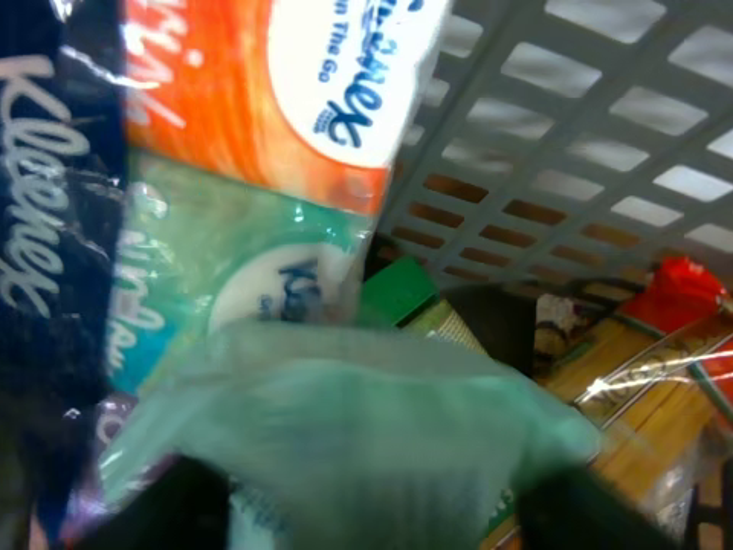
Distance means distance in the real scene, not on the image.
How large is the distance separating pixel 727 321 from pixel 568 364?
6.8 centimetres

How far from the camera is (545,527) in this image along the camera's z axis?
0.075 metres

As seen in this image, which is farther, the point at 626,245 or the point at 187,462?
the point at 626,245

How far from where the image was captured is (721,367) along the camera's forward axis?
0.200 m

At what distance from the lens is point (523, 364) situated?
10.12 inches

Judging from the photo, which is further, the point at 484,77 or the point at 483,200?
the point at 483,200

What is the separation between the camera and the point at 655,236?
0.653ft

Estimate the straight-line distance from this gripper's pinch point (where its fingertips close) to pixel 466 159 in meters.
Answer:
0.115

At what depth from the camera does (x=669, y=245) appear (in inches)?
7.96

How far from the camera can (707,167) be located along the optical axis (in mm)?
157

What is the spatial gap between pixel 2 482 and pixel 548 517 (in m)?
0.243

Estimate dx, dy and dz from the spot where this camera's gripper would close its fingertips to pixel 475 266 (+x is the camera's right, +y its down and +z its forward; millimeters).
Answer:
(53, -38, 160)

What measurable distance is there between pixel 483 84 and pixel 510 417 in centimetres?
10.0

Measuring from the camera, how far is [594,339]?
0.224 meters

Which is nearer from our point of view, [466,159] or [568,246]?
[466,159]

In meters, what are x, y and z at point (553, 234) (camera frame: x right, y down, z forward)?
(0.082, -0.018, 0.214)

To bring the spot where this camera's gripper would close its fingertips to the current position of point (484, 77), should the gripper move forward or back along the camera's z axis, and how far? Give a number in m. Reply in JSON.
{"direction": "forward", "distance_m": 0.044}

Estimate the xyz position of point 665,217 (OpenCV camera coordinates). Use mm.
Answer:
(117, -22, 187)

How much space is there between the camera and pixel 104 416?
0.109 meters

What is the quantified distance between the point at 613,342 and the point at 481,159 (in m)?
0.108

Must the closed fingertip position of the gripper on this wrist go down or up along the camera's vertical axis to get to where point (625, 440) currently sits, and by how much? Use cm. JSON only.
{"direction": "down", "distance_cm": 3.5}

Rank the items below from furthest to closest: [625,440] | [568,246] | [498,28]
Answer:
[568,246] → [625,440] → [498,28]

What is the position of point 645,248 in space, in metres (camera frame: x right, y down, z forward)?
(0.121, -0.012, 0.209)

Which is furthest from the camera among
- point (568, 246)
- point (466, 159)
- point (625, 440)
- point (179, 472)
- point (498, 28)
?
point (568, 246)

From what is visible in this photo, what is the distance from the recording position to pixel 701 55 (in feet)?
0.392

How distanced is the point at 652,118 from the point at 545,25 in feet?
0.160
